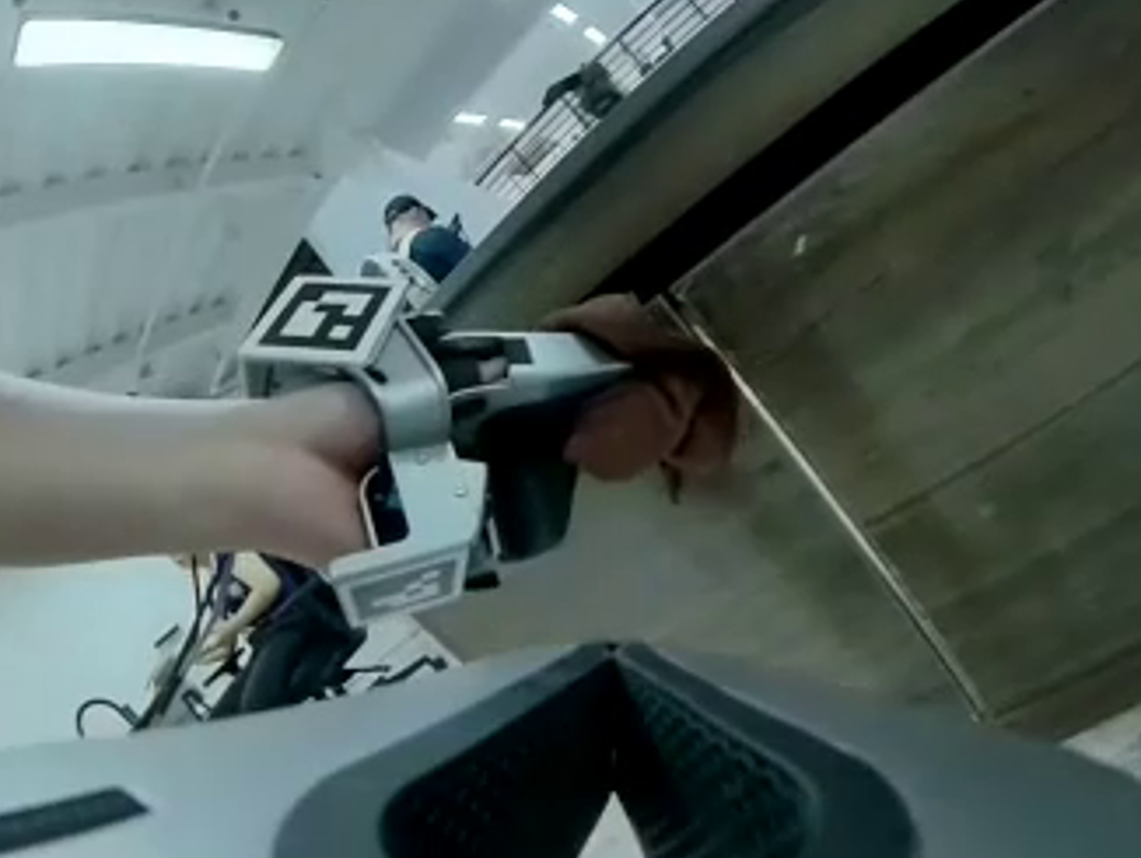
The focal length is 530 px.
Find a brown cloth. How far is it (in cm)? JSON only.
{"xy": [673, 421], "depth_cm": 26.5}
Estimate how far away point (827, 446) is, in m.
0.32
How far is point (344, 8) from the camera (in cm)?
230.3
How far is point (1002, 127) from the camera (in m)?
0.22
